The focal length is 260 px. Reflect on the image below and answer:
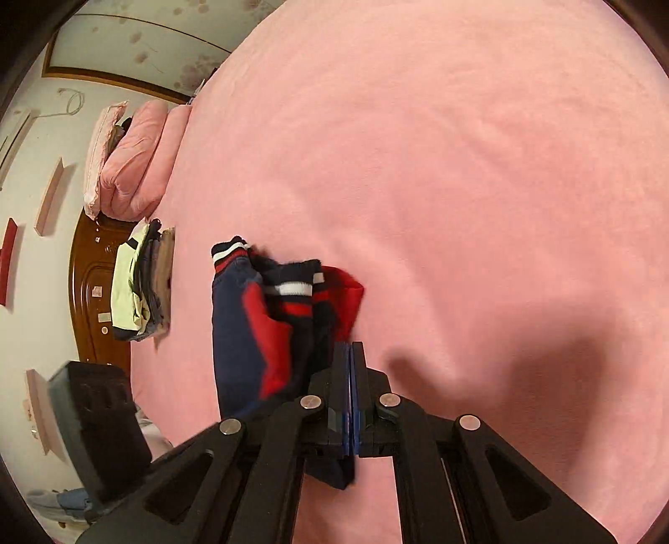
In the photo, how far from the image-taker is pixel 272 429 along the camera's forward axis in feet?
0.205

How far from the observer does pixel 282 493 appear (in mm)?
41

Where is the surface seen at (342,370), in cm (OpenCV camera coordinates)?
(0.2, 3.6, 9.5)

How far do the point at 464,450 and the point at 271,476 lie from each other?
0.167 ft

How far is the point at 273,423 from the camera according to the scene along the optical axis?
2.56 inches

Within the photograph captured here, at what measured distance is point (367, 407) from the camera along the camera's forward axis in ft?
0.243

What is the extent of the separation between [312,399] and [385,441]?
2.7cm

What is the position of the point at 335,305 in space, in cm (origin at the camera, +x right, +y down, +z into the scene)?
(-0.1, 1.8, 16.8)

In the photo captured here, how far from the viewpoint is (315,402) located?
0.075m

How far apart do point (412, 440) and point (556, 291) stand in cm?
10.4

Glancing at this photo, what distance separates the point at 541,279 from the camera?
9.9 cm

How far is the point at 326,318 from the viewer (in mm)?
165

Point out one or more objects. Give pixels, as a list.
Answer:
- garment (268, 318)
- pink bed (460, 188)

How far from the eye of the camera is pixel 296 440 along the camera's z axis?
0.193ft

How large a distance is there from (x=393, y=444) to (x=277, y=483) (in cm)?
3.5
